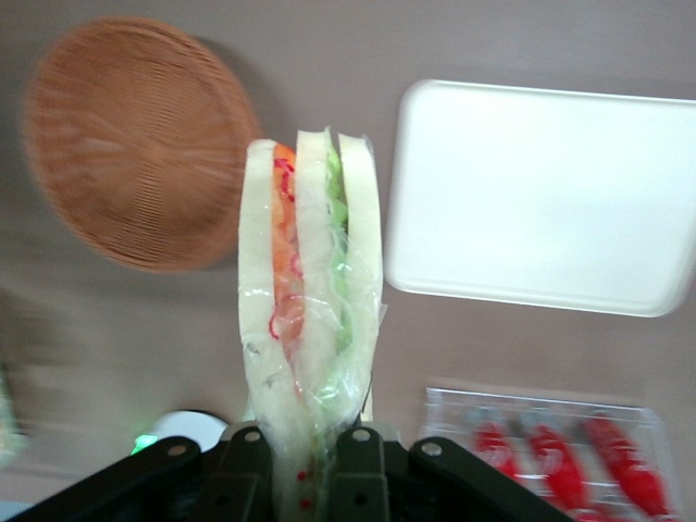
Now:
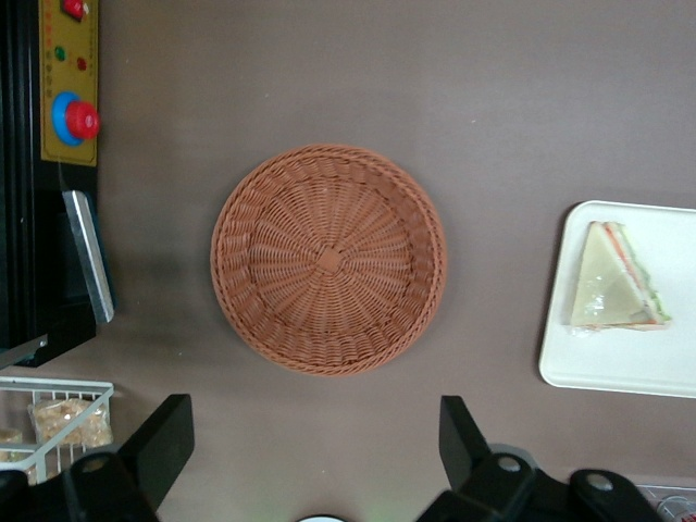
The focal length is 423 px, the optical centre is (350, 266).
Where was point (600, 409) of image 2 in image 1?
[457, 317]
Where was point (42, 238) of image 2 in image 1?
out of view
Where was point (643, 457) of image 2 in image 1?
[503, 366]
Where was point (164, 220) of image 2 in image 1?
out of view
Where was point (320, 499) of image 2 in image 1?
[188, 394]
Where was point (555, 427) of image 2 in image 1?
[410, 334]
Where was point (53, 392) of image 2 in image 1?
out of view
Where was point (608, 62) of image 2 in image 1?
out of view
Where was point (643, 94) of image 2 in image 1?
out of view
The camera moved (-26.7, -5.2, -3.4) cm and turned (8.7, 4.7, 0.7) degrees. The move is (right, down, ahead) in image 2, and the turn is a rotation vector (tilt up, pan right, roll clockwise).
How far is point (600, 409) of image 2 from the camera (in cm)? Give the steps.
Match in image 1: (457, 317)
Lens distortion: small
With the camera's turn undone = (457, 317) rotated by (-8.7, -4.7, -0.7) degrees = (424, 381)
Parallax in x = 424 - 600 = -176 px
Pixels from centre = 424 - 350 = 74 px
Depth = (focal length * move right - pixels from centre * move ahead) / parallax = (423 * (-26.7) - 74 * (-3.4)) / (-176) = (-11294.1 - (-251.6)) / (-176) = -11042.5 / (-176) = 62.7 cm
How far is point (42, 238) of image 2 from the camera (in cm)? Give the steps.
Match in image 1: out of view, so can't triangulate
Depth by eye: about 45.7 cm
